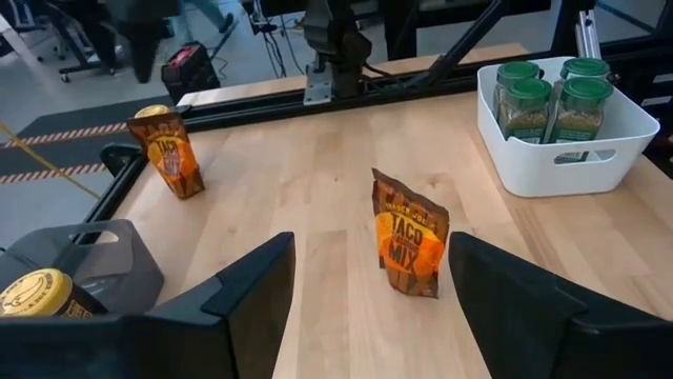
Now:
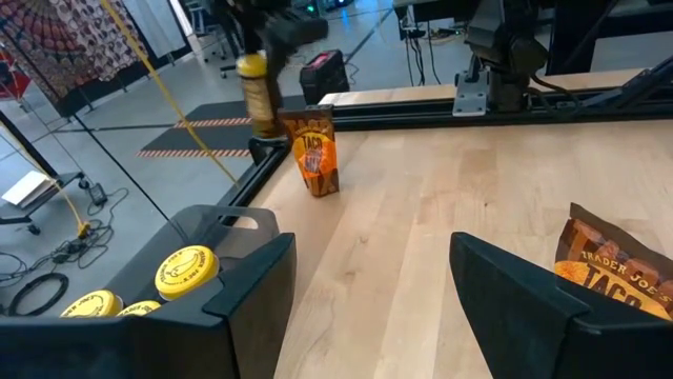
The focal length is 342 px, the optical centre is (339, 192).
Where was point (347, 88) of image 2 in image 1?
[217, 84]
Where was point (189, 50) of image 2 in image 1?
[9, 49]
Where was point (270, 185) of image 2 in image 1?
[133, 195]
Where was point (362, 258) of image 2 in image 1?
[232, 247]
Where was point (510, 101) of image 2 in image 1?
[349, 88]
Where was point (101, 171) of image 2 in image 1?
out of view
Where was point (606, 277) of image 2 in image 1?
[402, 219]
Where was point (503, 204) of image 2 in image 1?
[349, 177]
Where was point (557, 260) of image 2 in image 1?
[376, 214]
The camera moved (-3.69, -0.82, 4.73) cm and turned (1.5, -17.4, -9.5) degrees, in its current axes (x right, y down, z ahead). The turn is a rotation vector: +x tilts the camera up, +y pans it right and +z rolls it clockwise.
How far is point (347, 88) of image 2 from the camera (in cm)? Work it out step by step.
Same point in image 1: (217, 84)
Lens distortion: small
Corrected for the turn = (217, 84) rotated by (-1.5, 17.4, 9.5) degrees = (343, 90)
Disparity in x = 343 - 347 = -4 px, too small to triangulate
Depth by eye ~ 294.6 cm
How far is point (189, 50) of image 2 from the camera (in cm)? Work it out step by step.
Same point in image 1: (9, 49)
Lens distortion: small
Corrected for the turn = (9, 49) rotated by (-1.5, 17.4, 9.5) degrees = (190, 50)
Disparity in x = 190 - 189 = 1 px, too small to triangulate
Depth by eye ~ 598.0 cm
